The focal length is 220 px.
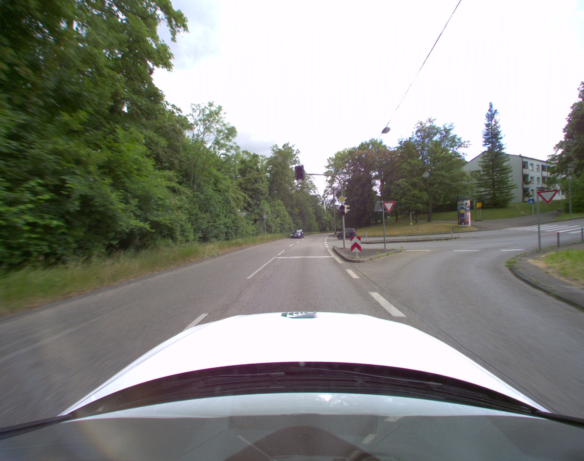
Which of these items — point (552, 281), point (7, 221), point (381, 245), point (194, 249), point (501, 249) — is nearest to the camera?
point (7, 221)

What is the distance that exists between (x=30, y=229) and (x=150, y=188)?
10.4ft

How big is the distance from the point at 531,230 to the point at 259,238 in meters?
27.5

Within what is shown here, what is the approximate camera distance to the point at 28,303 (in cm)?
422

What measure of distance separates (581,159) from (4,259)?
176ft

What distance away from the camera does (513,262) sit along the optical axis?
9.72 meters

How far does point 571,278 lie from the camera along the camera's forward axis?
252 inches

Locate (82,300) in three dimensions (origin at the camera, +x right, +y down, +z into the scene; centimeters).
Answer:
(-486, 161, 497)

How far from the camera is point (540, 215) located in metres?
31.0

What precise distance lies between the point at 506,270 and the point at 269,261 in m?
9.90

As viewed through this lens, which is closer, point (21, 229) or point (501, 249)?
point (21, 229)

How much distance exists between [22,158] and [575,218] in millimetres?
43938

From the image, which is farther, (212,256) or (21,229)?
(212,256)

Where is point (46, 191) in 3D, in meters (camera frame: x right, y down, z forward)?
(-5.99, -0.89, 5.24)

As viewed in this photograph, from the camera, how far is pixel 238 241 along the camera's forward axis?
16913mm

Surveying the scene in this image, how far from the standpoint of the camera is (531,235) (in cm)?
1906

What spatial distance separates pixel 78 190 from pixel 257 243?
645 inches

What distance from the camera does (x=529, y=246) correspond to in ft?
49.0

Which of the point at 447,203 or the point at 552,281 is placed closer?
the point at 552,281

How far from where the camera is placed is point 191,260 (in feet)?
33.3

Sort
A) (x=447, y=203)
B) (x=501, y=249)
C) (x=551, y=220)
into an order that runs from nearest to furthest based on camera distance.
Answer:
(x=501, y=249)
(x=551, y=220)
(x=447, y=203)

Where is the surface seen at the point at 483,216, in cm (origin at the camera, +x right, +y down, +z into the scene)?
(2995, -197, 3485)

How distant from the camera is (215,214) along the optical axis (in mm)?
15661
